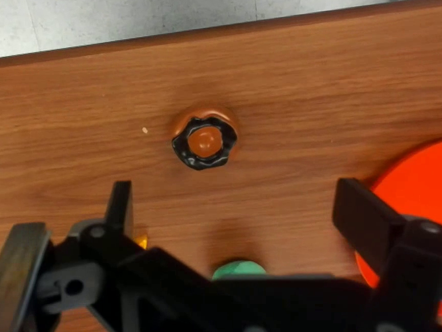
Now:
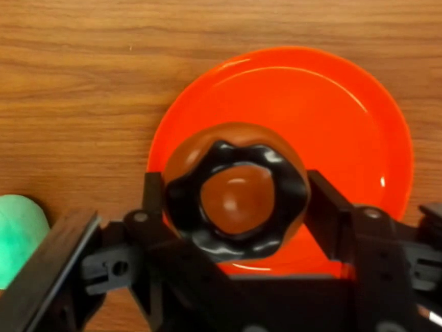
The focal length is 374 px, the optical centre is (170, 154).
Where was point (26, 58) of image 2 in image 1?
[245, 157]
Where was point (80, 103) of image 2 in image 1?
[288, 186]
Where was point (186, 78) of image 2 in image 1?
[376, 158]
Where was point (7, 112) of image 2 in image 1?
[228, 198]
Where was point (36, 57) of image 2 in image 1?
[253, 156]
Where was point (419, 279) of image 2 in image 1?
on the gripper
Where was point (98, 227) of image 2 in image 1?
on the gripper
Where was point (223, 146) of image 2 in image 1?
moved
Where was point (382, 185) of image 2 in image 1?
out of view
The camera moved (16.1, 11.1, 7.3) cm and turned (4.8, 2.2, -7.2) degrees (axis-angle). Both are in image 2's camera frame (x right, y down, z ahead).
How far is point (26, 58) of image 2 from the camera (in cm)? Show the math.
Match in image 1: (245, 157)
Lens distortion: small
Corrected for the turn = (245, 157) rotated by (-4.8, -2.2, 7.2) degrees = (228, 197)
Parallax in x = 228 - 26 = 202 px
Pixels from centre = 228 - 170 = 58 px
Depth = (focal length * move right - pixels from centre * move ahead) / parallax = (374 * 16.1 - 58 * 7.3) / 202 = (6021.4 - 423.4) / 202 = 5598 / 202 = 27.7 cm
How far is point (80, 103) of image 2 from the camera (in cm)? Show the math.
Match in image 1: (288, 186)
Lens distortion: small
Corrected for the turn = (288, 186) rotated by (-4.8, -2.2, 7.2) degrees = (267, 231)
Parallax in x = 267 - 80 = 187 px
Pixels from centre = 267 - 170 = 97 px
Depth = (focal length * move right - pixels from centre * move ahead) / parallax = (374 * 16.1 - 97 * 7.3) / 187 = (6021.4 - 708.1) / 187 = 5313.3 / 187 = 28.4 cm
